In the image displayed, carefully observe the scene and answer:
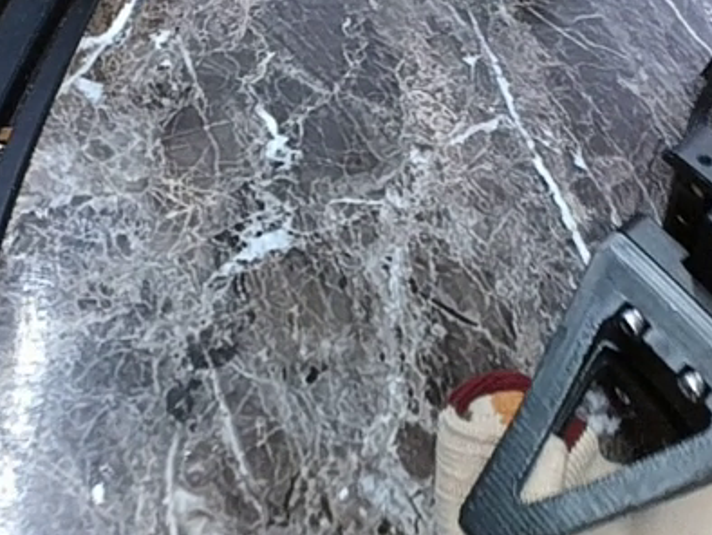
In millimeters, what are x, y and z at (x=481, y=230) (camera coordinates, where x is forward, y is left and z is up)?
(221, -45, 14)

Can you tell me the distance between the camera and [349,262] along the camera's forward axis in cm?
19.8

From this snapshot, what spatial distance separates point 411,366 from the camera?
0.601ft

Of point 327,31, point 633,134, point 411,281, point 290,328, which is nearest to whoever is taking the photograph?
point 290,328

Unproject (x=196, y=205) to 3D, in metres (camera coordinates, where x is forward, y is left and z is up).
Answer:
(0.194, 0.051, 0.020)

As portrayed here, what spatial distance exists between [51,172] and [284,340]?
96 millimetres

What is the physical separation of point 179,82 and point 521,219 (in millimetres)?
141

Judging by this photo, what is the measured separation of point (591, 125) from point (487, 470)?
201mm

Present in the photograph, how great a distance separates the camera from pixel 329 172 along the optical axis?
21.7 cm

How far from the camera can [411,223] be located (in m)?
0.214

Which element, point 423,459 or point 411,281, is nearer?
point 423,459

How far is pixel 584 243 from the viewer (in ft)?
0.769

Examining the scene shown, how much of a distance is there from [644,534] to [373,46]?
22.4 centimetres

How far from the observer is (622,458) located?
0.184 meters

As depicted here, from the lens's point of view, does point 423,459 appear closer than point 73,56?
Yes

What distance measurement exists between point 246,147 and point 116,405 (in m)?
0.102

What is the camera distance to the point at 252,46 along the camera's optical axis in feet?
0.804

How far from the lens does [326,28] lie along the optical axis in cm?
26.5

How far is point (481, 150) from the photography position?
24.7cm

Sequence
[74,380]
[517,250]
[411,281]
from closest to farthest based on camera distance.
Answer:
[74,380]
[411,281]
[517,250]

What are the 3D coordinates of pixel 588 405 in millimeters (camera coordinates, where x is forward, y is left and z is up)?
(192, -77, -46)
